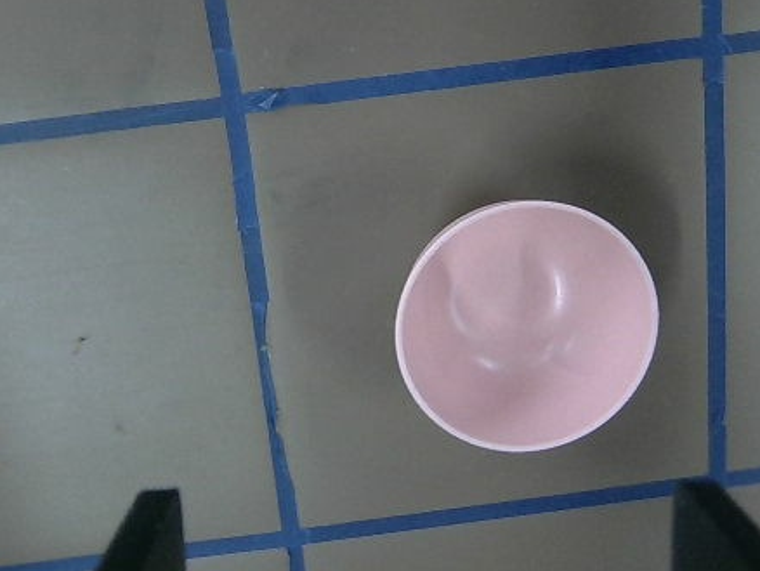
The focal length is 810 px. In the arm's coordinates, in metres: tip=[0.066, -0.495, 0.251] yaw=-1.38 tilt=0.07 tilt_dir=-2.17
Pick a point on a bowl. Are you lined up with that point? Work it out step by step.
Bowl: pixel (526, 323)
Going straight down, the gripper lands at: (366, 253)
Offset right in the image ~ 0.082 m
Offset up in the image ~ -0.039 m
Image right, in the arm's axes = (cos(yaw), sin(yaw)) = (cos(-1.38), sin(-1.38)) = (0.190, -0.982)
Image up, in the arm's axes = (-sin(yaw), cos(yaw)) = (0.982, 0.190)
Move = offset right * image right + offset up * image up = 0.082 * (0.190, -0.982) + (-0.039) * (0.982, 0.190) = (-0.023, -0.088) m
Goal = tip + move = (0.066, -0.495) + (-0.023, -0.088) = (0.043, -0.583) m
Distance to move = sqrt((-0.023)**2 + (-0.088)**2) = 0.091 m
Lined up (within 0.02 m)? 0.091 >= 0.02, so no
